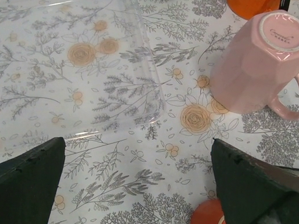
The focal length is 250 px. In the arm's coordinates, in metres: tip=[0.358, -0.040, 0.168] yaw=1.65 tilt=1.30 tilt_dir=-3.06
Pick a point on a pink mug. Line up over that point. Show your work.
Pink mug: at (259, 63)
Spot straight below the gripper: (136, 182)
Error right in the image ≈ 0.118 m
Error up in the image ≈ 0.098 m
Image right, in the arm's axes = (cos(yaw), sin(yaw)) = (cos(1.65), sin(1.65)) = (-0.079, 0.997)
Image up, in the arm's axes = (-sin(yaw), cos(yaw)) = (-0.997, -0.079)
Move = error right × image right + error up × image up = 0.118 × (-0.079, 0.997) + 0.098 × (-0.997, -0.079) = (-0.107, 0.110) m
Goal = tip + move = (0.358, -0.040) + (-0.107, 0.110) = (0.251, 0.070) m
Length of the move = √((-0.107)² + 0.110²) = 0.153 m
Lined up before the move (within 0.02 m)? 0.153 ≥ 0.02, so no
